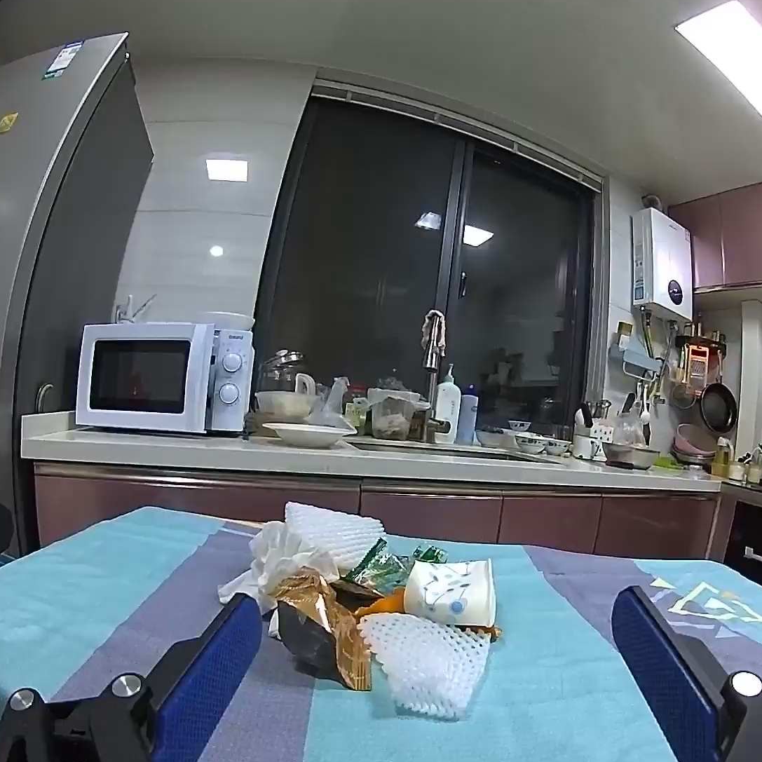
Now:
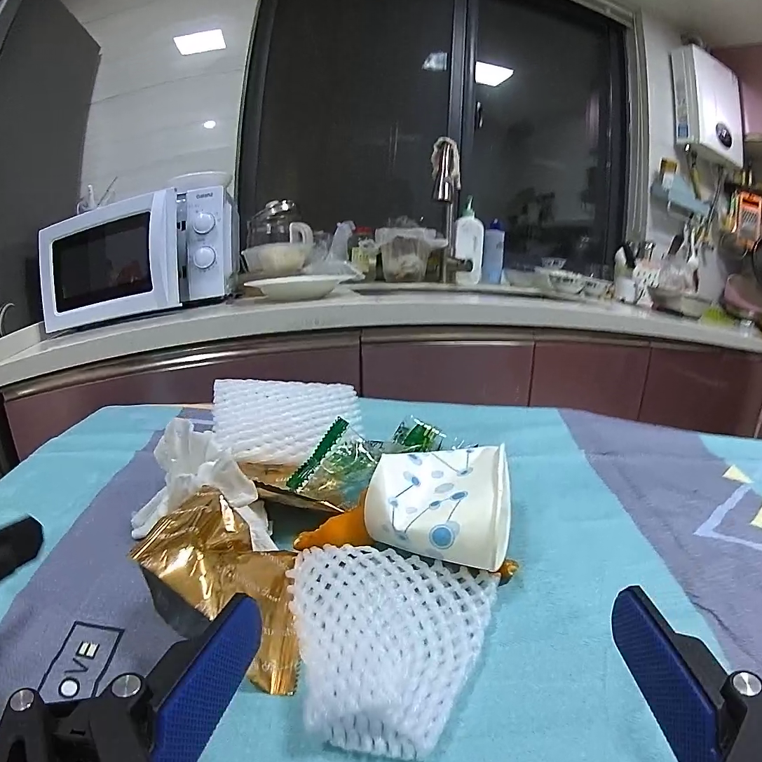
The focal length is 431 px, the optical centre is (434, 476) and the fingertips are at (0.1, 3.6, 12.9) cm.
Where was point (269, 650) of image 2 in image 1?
[351, 668]
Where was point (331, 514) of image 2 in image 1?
[377, 597]
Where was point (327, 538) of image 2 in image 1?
[380, 610]
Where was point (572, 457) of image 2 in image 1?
[533, 576]
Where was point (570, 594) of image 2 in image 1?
[537, 647]
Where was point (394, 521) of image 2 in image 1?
[426, 599]
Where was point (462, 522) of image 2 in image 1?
[469, 599]
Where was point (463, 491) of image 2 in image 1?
[467, 583]
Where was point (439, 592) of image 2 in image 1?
[456, 639]
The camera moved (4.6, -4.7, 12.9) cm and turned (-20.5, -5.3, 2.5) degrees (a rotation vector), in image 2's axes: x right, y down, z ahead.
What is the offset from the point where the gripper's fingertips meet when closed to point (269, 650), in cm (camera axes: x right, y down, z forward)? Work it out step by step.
Match in image 1: (351, 668)
Lens distortion: noticeable, but triangulation still works here
Corrected for the turn = (351, 668) rotated by (20.5, 5.3, -2.5) degrees = (402, 503)
Shift in y = 503 - 650 = -147 px
Pixels from centre = 503 - 476 = 27 px
Depth = (focal length × move down - pixels from centre × move ahead) / shift = (431 × (-4.7) - 27 × 12.9) / (-147) = (-2025.7 - 348.3) / (-147) = -2374 / (-147) = 16.1 cm
Right of the camera ≈ -7.0 cm
Down from the camera ≈ 7.3 cm
From the fingertips = (right, down, depth) - fingertips = (-7.0, 7.3, 16.1) - (0.1, 3.6, 12.9) = (-7.1, 3.7, 3.2) cm
Between the fingers? no
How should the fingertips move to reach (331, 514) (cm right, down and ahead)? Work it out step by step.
Match in image 1: (377, 597)
Lens distortion: small
Corrected for the turn = (377, 597) rotated by (20.5, 5.3, -2.5) degrees = (421, 441)
Shift in x = 421 - 331 = 90 px
Pixels from centre = 421 - 434 = -13 px
Depth = (focal length × move right - pixels from centre × move ahead) / shift = (431 × 4.6 - (-13) × 12.9) / 90 = (1982.6 - (-167.7)) / 90 = 2150.3 / 90 = 23.9 cm
Right of the camera = (x - centre x) × depth / focal length = (331 - 434) × 23.9 / 431 = -5.7 cm
Down from the camera = (y - centre y) × depth / focal length = (514 - 476) × 23.9 / 431 = 2.1 cm
From the fingertips = (right, down, depth) - fingertips = (-5.7, 2.1, 23.9) - (0.1, 3.6, 12.9) = (-5.8, -1.5, 11.0) cm
Between the fingers? no
